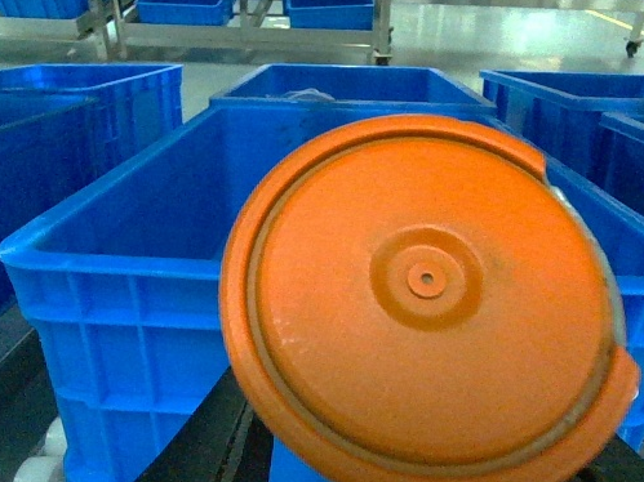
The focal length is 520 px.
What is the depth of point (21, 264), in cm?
21.8
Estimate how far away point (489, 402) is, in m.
0.062
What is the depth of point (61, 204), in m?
0.287
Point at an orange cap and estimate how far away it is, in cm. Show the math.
Position in the image: (422, 307)
Opposite edges: (258, 413), (584, 227)
Apparent span = sqrt((584 - 258)^2 + (413 - 227)^2) = 375 px
Physical span ≈ 4.7 cm
Depth = focal length * physical span / apparent span = 520 * 4.7 / 375 = 6.5 cm
